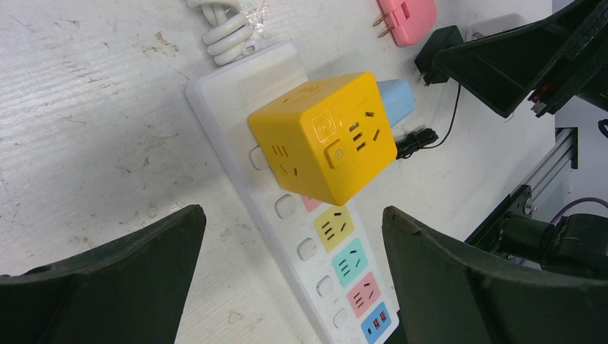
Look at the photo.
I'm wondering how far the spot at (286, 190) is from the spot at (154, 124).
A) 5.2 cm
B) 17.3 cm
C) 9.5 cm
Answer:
C
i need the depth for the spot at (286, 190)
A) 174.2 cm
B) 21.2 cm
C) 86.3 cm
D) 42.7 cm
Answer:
B
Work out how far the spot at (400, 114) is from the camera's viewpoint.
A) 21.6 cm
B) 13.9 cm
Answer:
A
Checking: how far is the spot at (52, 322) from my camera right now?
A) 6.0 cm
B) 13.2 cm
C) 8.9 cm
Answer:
A
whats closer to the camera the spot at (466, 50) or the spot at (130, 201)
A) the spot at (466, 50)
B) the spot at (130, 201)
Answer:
B
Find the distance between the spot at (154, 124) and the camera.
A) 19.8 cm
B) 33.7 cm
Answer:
A
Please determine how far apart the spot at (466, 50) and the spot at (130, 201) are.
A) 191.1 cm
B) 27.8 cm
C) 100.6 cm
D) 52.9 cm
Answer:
B
